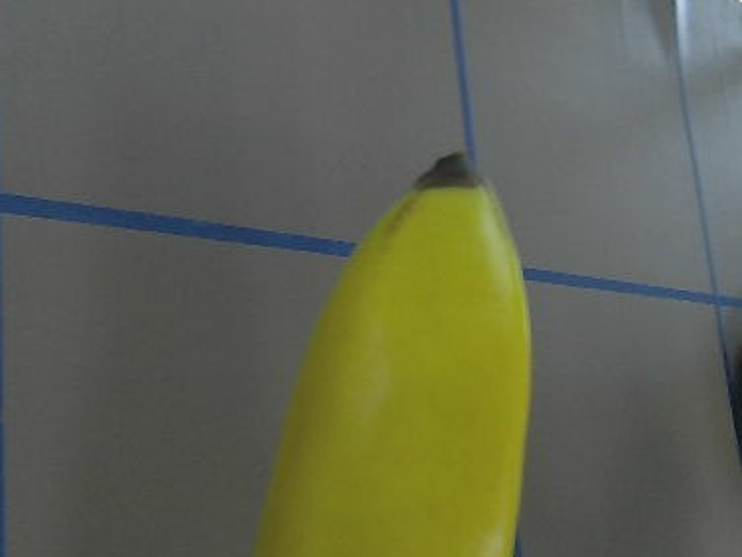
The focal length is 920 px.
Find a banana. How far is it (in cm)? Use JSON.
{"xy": [383, 546], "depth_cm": 14.3}
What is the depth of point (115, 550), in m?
0.46
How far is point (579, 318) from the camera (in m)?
0.77
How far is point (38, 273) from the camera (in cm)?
45.4
